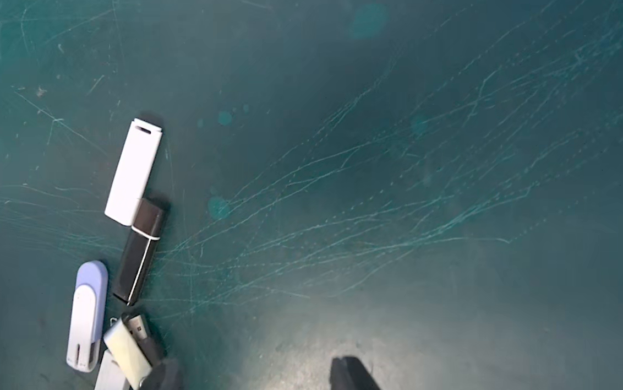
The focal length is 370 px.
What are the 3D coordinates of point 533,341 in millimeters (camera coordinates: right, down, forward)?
(91, 57, 179)

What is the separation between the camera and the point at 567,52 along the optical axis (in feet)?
0.586

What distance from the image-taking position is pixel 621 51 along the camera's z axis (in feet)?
0.577

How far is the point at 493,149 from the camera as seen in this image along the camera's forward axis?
18.2 cm

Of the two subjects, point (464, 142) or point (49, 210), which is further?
point (49, 210)

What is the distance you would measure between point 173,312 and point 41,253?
103 millimetres

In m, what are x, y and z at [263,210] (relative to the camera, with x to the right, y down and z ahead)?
(-0.026, 0.007, 0.197)

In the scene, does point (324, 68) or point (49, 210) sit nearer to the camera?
point (324, 68)

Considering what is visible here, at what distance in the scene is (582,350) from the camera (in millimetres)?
176

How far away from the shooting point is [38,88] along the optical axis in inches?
8.70

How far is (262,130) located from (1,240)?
0.198 metres

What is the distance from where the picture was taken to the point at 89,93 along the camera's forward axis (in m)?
0.215

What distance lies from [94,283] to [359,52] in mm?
193

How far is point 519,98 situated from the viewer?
18.1cm

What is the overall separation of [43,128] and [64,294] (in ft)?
0.338

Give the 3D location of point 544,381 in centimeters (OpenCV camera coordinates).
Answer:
(9.4, 7.2, 17.8)

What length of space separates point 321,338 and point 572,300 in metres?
0.106

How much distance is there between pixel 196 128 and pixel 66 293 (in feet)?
0.429

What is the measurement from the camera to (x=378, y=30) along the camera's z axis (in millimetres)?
190

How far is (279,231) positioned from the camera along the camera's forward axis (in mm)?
196

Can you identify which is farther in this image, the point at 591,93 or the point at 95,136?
the point at 95,136
